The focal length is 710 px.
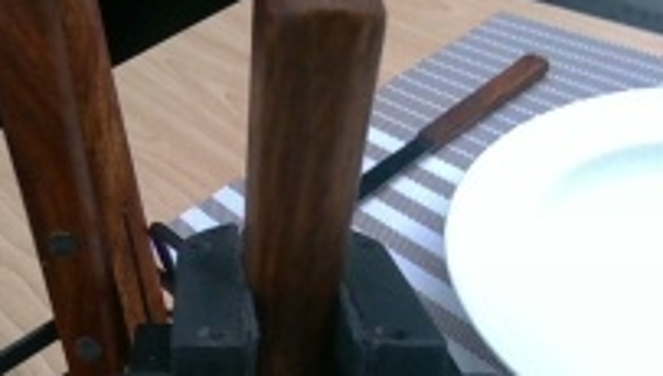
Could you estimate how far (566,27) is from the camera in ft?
1.609

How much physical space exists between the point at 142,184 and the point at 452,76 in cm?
20.1

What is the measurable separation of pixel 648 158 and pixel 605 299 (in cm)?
8.0

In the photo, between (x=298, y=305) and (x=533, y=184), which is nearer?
(x=298, y=305)

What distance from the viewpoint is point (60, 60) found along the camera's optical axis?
5.33 inches

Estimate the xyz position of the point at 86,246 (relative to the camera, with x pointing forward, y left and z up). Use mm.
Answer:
(147, 53, -12)

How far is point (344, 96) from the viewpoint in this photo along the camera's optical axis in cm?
7.2

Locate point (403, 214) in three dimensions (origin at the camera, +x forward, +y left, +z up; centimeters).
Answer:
(36.6, -3.4, -1.4)

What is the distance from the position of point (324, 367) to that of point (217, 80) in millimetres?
420

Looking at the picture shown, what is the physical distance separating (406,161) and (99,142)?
260 mm

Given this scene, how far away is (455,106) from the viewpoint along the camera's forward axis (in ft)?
1.374

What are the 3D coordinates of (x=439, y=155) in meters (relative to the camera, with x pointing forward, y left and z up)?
(0.400, -0.056, 0.017)

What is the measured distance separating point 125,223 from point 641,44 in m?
0.400

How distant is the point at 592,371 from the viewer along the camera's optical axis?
260 mm

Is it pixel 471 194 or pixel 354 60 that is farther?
pixel 471 194

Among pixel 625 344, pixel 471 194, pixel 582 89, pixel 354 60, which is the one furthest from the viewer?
pixel 582 89

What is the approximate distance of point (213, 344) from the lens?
0.074 m

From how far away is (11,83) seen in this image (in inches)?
5.24

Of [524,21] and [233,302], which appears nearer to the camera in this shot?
[233,302]

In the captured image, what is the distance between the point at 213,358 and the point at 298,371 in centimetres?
1.7

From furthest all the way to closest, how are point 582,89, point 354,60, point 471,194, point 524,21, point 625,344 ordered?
point 524,21 → point 582,89 → point 471,194 → point 625,344 → point 354,60

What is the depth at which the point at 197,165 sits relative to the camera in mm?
415

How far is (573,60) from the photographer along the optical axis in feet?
1.507
